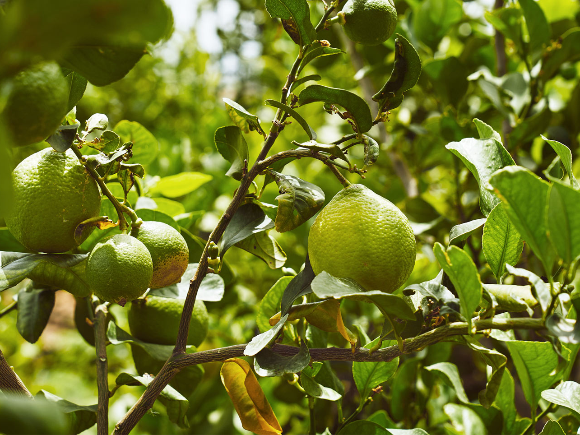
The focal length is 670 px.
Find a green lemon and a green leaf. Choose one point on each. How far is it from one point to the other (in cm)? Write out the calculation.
Green lemon: pixel (362, 240), depth ≈ 41.1 cm
Green leaf: pixel (24, 268), depth ≈ 42.9 cm
Offset across the image ≈ 21.5 cm
Depth offset = 42.9 - 41.1 = 1.8 cm
Total distance = √(offset across the image² + depth offset²) = √(21.5² + 1.8²) = 21.6 cm
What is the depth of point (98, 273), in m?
0.412
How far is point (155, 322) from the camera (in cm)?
53.3
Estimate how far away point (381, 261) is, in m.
0.409
